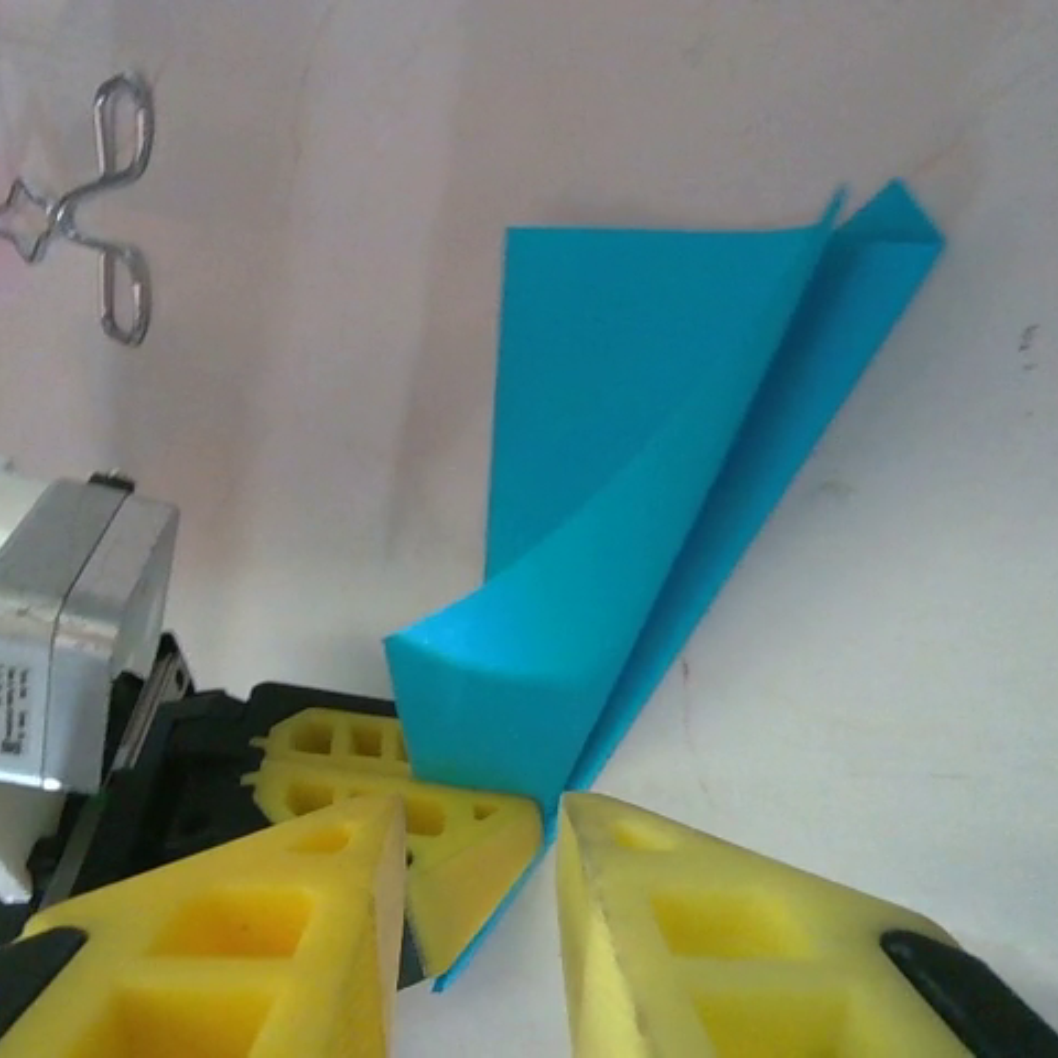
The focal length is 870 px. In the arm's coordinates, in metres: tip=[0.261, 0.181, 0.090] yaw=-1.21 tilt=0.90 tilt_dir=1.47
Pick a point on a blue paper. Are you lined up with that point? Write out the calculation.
Blue paper: pixel (677, 364)
Where the gripper would land if lowered vertically: (830, 696)
Error right in the image ~ -0.032 m
Error up in the image ~ 0.057 m
Image right, in the arm's axes = (cos(yaw), sin(yaw)) = (cos(-1.21), sin(-1.21)) = (0.353, -0.936)
Image up, in the arm's axes = (-sin(yaw), cos(yaw)) = (0.936, 0.353)
Move = error right * image right + error up * image up = -0.032 * (0.353, -0.936) + 0.057 * (0.936, 0.353) = (0.042, 0.050) m
Target = tip + move = (0.261, 0.181) + (0.042, 0.050) = (0.303, 0.231) m
Distance to move = sqrt(0.042**2 + 0.050**2) = 0.065 m
Lined up (within 0.02 m)? 0.065 >= 0.02, so no
